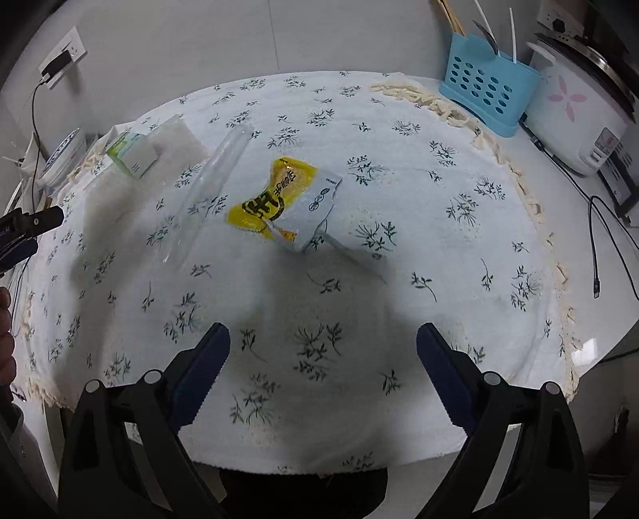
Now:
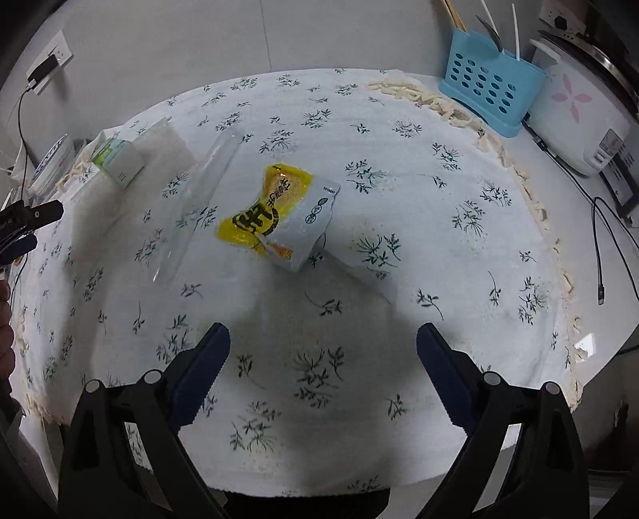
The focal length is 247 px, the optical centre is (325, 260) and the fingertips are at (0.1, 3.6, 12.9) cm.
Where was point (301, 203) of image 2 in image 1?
[306, 193]
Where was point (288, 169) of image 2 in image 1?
[294, 162]
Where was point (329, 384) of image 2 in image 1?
[327, 358]
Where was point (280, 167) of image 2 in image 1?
[286, 161]
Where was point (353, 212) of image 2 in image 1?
[353, 202]
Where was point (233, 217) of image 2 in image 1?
[243, 203]
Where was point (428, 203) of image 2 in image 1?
[424, 195]
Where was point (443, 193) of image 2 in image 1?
[438, 187]
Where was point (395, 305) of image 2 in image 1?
[391, 285]
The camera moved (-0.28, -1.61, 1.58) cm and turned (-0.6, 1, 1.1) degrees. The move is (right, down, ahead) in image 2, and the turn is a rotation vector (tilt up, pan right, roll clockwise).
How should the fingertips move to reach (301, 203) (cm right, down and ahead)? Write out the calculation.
Match in image 1: (306, 193)
Lens distortion: too large to triangulate
Estimated depth ~ 21.0 cm
Right of the camera = (x - centre x) * depth / focal length = (301 - 325) * 21.0 / 247 = -2.0 cm
Down from the camera = (y - centre y) * depth / focal length = (203 - 260) * 21.0 / 247 = -4.8 cm
From the fingertips = (right, down, depth) - fingertips = (-2.0, -4.8, 21.0) - (0.1, 3.6, 12.9) = (-2.1, -8.4, 8.1) cm
Would closing now pinch that exact spot? no
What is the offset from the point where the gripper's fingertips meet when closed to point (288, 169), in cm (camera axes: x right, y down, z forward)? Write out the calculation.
Match in image 1: (294, 162)
Lens distortion: too large to triangulate
Estimated depth ~ 21.5 cm
Right of the camera ~ -3.5 cm
Down from the camera ~ -8.4 cm
From the fingertips = (right, down, depth) - fingertips = (-3.5, -8.4, 21.5) - (0.1, 3.6, 12.9) = (-3.6, -12.0, 8.6) cm
Would closing now pinch that exact spot? no
